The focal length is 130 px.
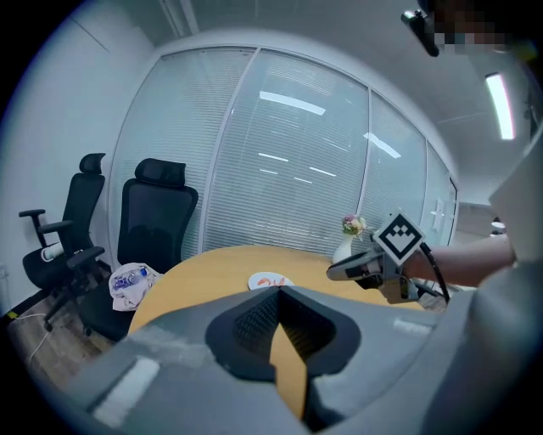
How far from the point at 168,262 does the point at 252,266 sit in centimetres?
54.9

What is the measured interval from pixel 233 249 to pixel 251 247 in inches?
4.38

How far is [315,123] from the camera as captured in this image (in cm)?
75.3

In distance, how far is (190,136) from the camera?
26.83 inches

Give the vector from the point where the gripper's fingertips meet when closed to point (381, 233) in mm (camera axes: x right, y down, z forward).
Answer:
(156, -31, 51)

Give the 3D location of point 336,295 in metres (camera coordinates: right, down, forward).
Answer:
(0.221, 0.271, 0.388)

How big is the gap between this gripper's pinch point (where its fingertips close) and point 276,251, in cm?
62.0

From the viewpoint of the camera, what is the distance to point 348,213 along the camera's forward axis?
0.87 meters

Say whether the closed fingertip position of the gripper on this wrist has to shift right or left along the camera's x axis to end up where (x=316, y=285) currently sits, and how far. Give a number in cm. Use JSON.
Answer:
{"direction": "right", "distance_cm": 15.3}

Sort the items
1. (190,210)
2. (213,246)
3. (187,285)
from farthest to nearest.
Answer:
(213,246) → (190,210) → (187,285)

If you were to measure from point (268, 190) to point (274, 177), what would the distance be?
0.10 metres

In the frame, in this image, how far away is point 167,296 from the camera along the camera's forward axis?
0.740ft

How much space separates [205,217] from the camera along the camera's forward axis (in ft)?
2.53

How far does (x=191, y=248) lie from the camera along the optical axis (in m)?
0.79

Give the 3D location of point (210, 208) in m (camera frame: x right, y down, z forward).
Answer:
(-0.412, -0.067, 0.787)

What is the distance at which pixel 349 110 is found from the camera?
0.75 metres

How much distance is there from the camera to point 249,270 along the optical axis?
456mm

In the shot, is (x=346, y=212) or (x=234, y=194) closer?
(x=234, y=194)

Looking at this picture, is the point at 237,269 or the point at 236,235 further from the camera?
the point at 236,235

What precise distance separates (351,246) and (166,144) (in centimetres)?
157.6

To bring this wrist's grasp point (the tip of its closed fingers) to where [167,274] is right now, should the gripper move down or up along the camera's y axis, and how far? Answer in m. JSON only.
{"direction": "down", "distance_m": 0.113}

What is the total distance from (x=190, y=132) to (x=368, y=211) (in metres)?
1.43

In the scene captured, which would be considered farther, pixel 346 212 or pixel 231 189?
pixel 346 212

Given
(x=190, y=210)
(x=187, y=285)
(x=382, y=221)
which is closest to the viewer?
(x=187, y=285)

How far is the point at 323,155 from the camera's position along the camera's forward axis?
0.80 meters

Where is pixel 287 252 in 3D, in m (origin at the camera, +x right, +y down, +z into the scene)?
(0.080, 0.202, 0.745)

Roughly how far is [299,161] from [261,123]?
35.7cm
